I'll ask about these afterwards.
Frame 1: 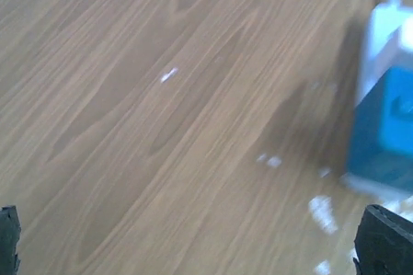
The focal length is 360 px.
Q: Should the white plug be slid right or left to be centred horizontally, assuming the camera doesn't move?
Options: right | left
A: left
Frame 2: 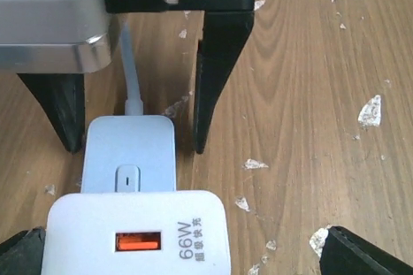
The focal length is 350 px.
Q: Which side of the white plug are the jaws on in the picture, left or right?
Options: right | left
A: right
